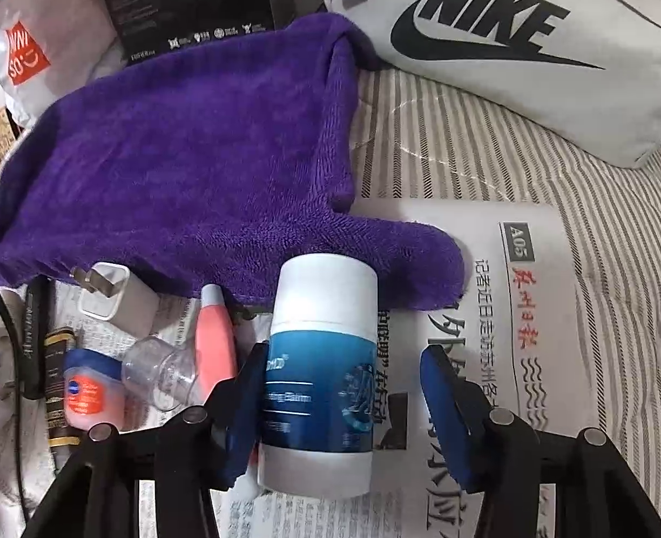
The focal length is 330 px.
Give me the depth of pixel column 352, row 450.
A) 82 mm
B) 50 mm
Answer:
A) 82 mm
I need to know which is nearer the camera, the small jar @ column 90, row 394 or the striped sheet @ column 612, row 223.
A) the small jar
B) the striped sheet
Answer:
A) the small jar
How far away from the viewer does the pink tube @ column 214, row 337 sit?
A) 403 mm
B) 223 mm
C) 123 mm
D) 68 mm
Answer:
C) 123 mm
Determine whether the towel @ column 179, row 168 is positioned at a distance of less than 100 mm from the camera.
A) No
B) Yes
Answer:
A) No
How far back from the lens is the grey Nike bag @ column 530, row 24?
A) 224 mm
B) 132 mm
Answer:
B) 132 mm
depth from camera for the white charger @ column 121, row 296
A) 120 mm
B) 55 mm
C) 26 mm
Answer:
A) 120 mm
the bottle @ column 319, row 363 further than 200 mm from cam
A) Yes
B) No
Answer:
B) No
